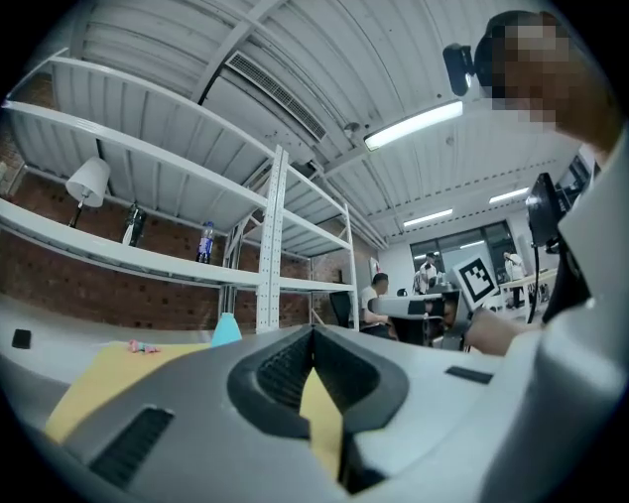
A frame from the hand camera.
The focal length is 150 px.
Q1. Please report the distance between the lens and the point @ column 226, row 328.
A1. Around 27 centimeters

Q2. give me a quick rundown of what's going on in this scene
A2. it's a fisheye view from a gripper in a workshop or office-like room with a ribbed ceiling and a brick wall. tall metal shelves on the left hold a lamp and a couple of bottles, and there's a person close by on the right with their face blurred out. more people can be seen in the background near desks, along with a black and white square marker.

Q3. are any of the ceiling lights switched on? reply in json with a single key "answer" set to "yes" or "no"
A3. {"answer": "yes"}

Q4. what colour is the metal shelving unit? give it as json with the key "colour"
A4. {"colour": "white"}

